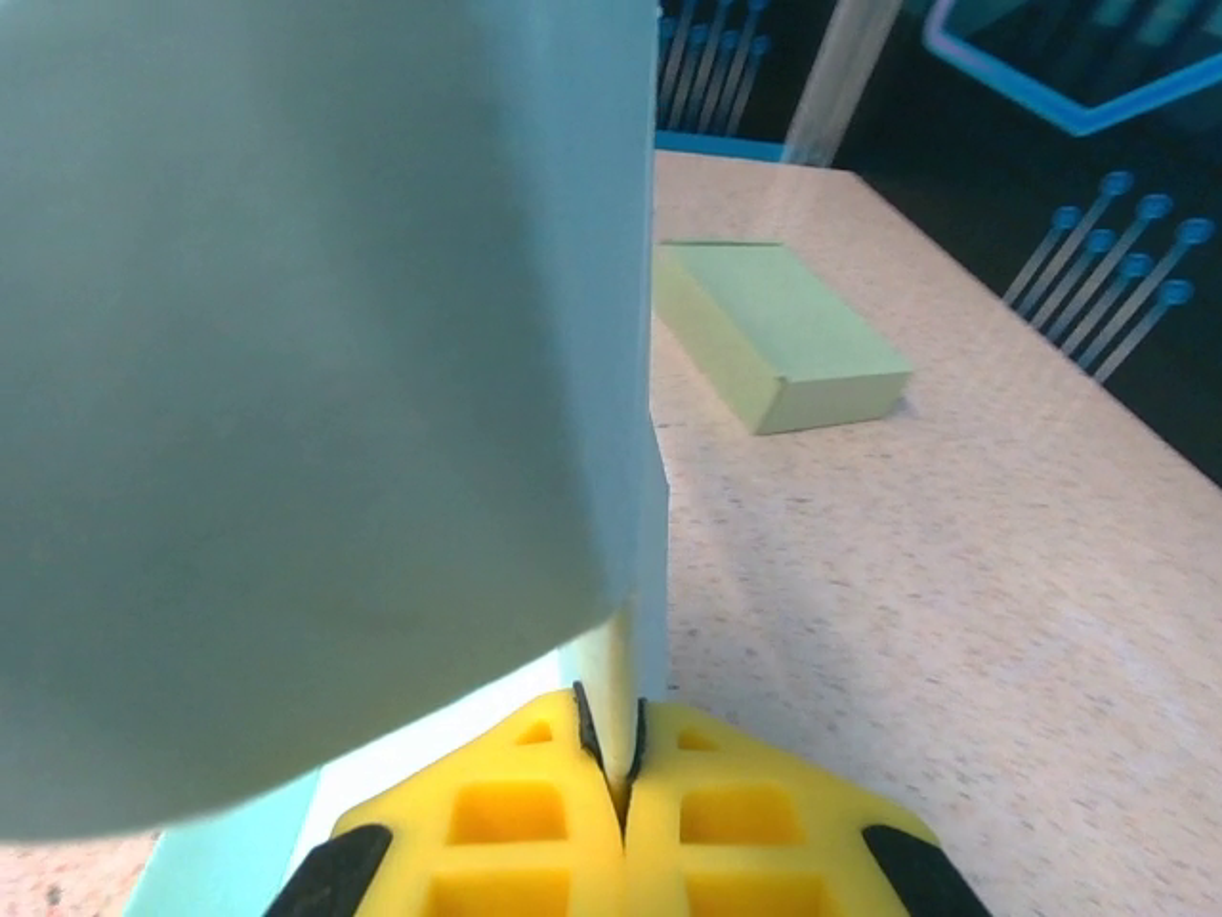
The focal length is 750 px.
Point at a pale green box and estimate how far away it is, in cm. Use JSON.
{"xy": [787, 354], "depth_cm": 43.2}
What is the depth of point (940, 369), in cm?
54.8
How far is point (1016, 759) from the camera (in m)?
0.316
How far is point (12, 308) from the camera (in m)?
0.040
